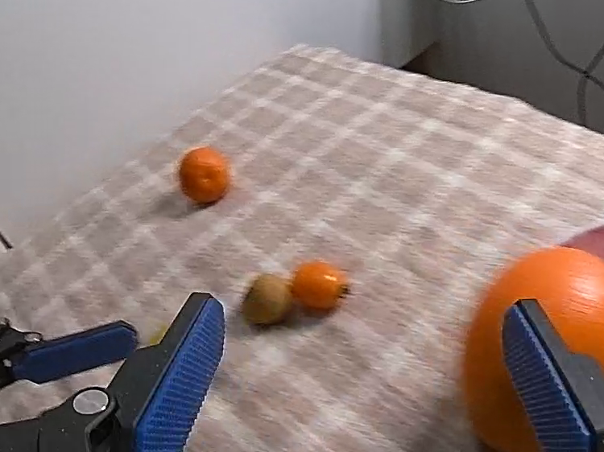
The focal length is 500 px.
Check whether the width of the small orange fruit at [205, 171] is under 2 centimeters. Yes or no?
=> No
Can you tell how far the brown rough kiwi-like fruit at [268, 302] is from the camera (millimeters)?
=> 246
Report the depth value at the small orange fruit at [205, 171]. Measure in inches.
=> 13
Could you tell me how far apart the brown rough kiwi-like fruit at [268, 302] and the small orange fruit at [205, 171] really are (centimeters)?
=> 12
